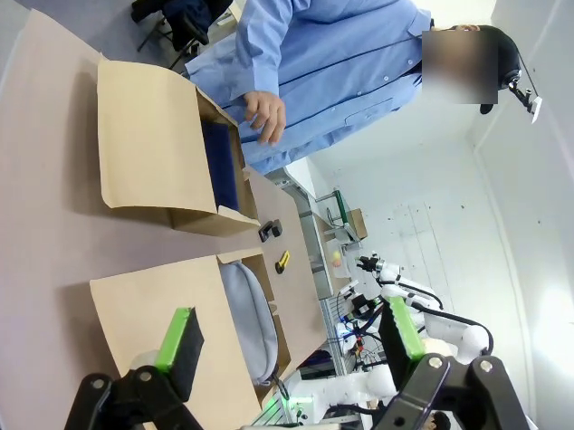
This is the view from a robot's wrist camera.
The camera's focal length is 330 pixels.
**Using depth, how far is the spot at (94, 14) from the spot at (268, 242)? [m]**
1.74

**Would you say the spot at (94, 14) or the spot at (512, 143) is farther from the camera?**
spot at (512, 143)

**Depth to the spot at (481, 377), please. [m]**
0.08

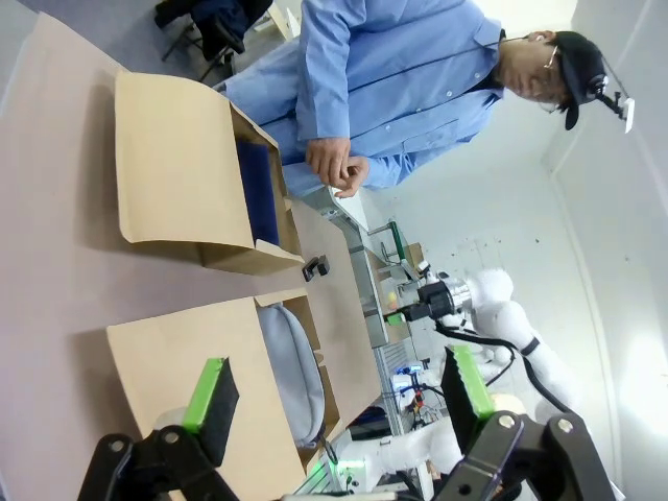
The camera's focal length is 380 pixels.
**Using depth, how far is the spot at (644, 400) from the spot at (472, 303)? [m]**
2.97

**Would you say the spot at (472, 303) or the spot at (612, 454) is farther from the camera?**
spot at (612, 454)

**Depth to the spot at (621, 448), please. [m]**
2.59

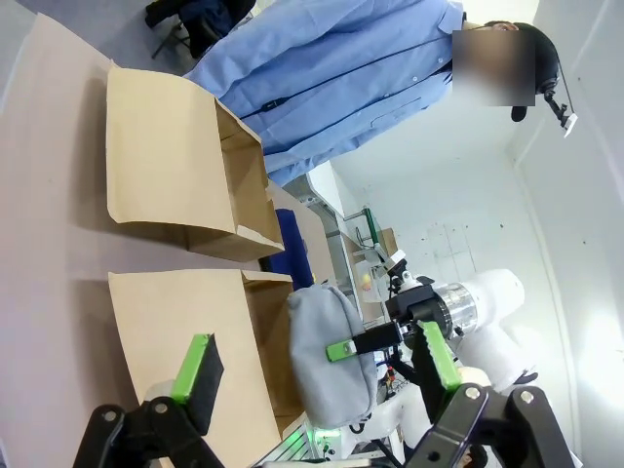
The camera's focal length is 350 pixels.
**Using depth, how far is the spot at (308, 391) from the spot at (281, 424)? [m]**
0.07

**Would you say the spot at (406, 280) or the spot at (586, 301) is farther from the camera?**
spot at (586, 301)

**Depth to the spot at (56, 78), please. [m]**
0.30

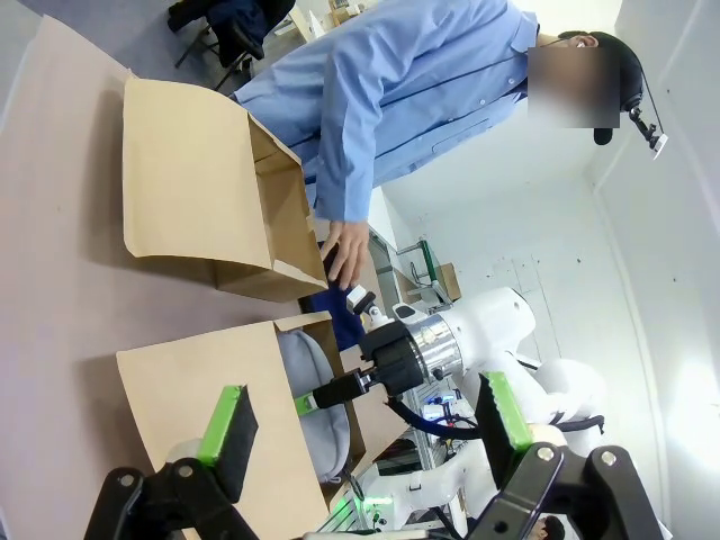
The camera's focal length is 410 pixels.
**Using depth, how far is the spot at (138, 180) from the spot at (253, 20)? [m]**
2.09

**Would you say the spot at (138, 180) or the spot at (253, 20) is farther from the camera?**
spot at (253, 20)

**Depth to the spot at (654, 259), please. [m]**
2.78

